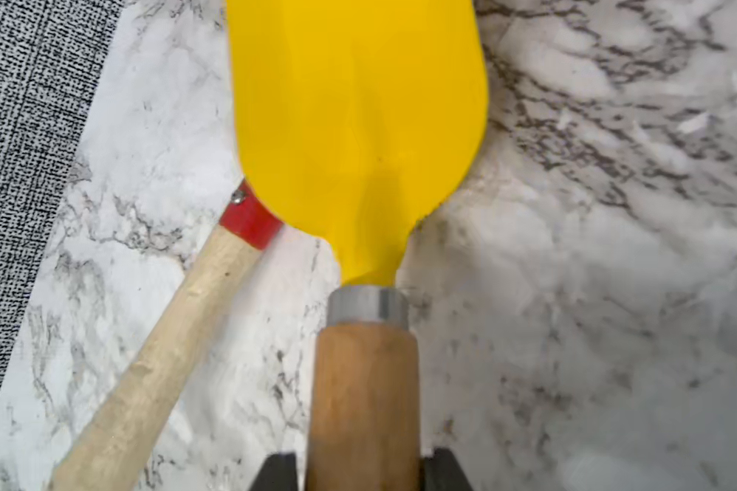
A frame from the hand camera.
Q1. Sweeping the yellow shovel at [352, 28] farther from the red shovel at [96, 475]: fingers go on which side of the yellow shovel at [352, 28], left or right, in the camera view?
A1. Left.

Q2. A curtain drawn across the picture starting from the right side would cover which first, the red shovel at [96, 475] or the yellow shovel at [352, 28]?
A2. The yellow shovel.

